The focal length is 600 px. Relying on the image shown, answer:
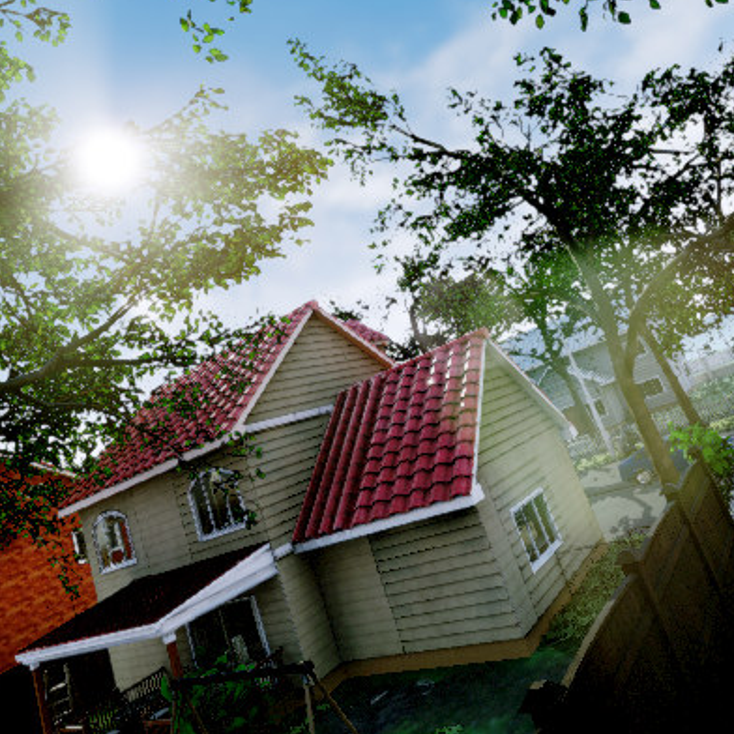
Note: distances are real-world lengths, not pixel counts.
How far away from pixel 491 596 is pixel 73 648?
9.12 m

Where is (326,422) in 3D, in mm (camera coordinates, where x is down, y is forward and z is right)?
(1505, 17874, -1121)

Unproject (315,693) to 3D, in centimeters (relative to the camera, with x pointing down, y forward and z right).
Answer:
(721, 1467, -110)

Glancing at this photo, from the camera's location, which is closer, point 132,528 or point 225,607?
point 132,528

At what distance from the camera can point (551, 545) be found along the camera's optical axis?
48.7ft

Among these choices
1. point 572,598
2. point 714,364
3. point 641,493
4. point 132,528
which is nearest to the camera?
point 572,598

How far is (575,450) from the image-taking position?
40727mm

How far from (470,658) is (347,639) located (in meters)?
3.30

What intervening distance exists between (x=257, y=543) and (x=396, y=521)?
12.5 ft

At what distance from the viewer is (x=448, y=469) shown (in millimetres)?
13200

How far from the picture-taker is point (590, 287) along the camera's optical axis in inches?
615

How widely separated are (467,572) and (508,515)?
1.54 metres

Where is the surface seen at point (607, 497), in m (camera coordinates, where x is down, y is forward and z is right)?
(5.03, 24.34, 9.62)

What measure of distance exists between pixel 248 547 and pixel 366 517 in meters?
3.30

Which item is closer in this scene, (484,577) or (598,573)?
(484,577)

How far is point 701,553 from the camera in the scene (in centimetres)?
993

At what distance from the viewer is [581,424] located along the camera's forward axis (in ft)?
145

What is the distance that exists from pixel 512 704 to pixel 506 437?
19.1 feet

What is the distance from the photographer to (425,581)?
544 inches

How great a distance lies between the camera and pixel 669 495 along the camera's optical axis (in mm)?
10088

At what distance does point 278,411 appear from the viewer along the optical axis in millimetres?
16555

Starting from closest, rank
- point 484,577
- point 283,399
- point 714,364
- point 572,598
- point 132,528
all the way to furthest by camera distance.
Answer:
point 484,577 → point 572,598 → point 283,399 → point 132,528 → point 714,364

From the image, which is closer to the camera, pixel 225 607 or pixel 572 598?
pixel 572 598
